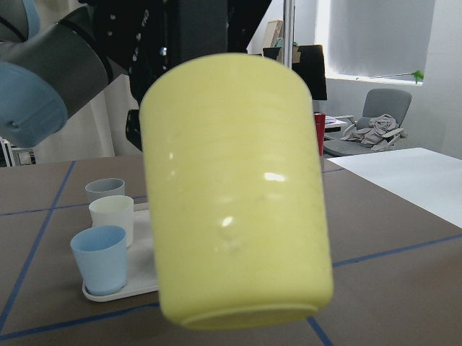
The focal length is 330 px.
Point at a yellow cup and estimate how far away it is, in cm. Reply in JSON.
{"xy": [236, 198], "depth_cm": 10.4}
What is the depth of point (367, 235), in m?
0.638
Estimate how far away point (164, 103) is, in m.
0.122
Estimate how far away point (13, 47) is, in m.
0.284
